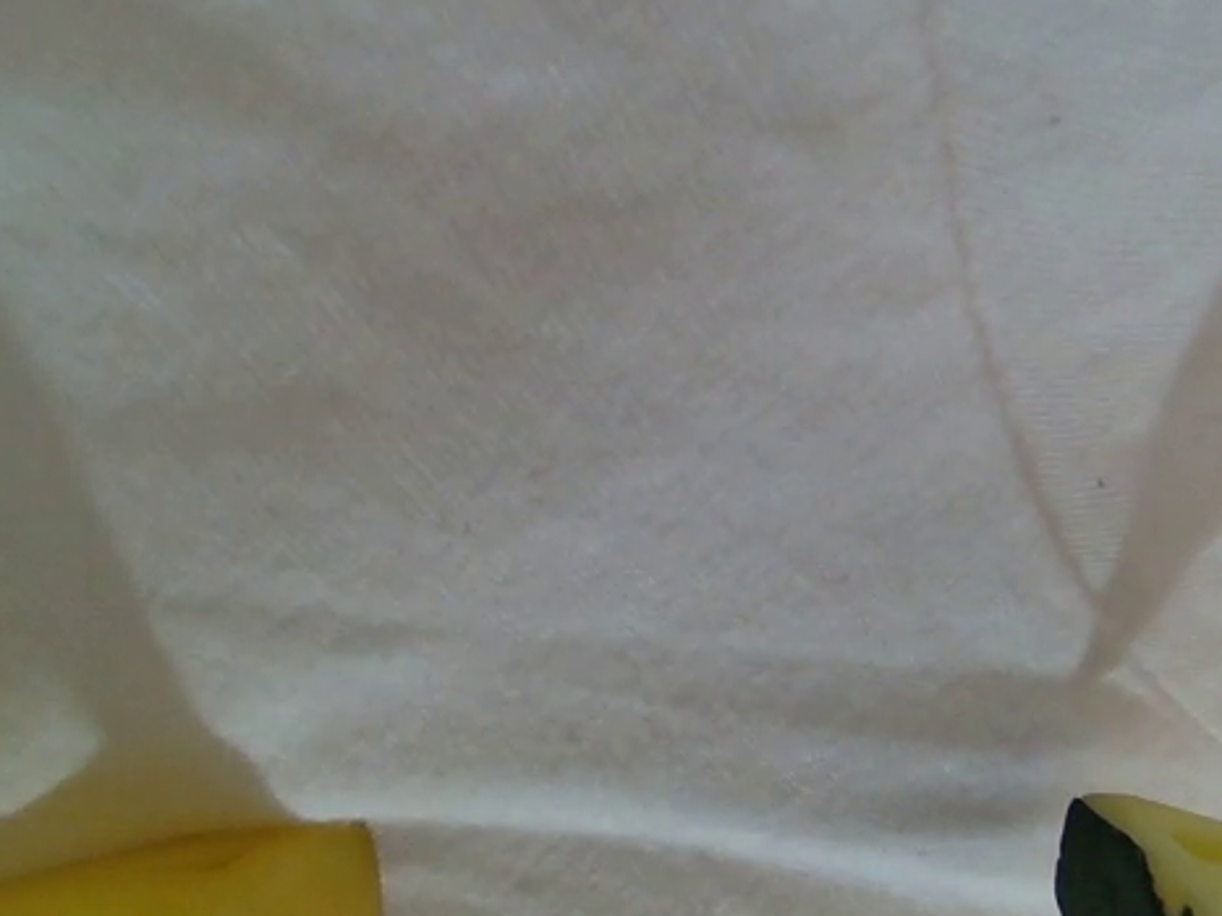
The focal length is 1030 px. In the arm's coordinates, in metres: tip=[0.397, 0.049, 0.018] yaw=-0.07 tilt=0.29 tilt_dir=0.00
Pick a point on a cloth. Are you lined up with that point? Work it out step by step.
Cloth: at (642, 365)
Going straight down, the gripper lands at: (677, 816)
Error right in the image ≈ -0.001 m
Error up in the image ≈ 0.046 m
Image right, in the arm's axes = (cos(yaw), sin(yaw)) = (cos(-0.07), sin(-0.07)) = (0.998, -0.070)
Image up, in the arm's axes = (-sin(yaw), cos(yaw)) = (0.070, 0.998)
Move = error right * image right + error up * image up = -0.001 * (0.998, -0.070) + 0.046 * (0.070, 0.998) = (0.002, 0.046) m
Target = tip + move = (0.397, 0.049) + (0.002, 0.046) = (0.399, 0.095) m
Distance to move = sqrt(0.002^2 + 0.046^2) = 0.046 m
Lined up (within 0.02 m)? 0.046 >= 0.02, so no
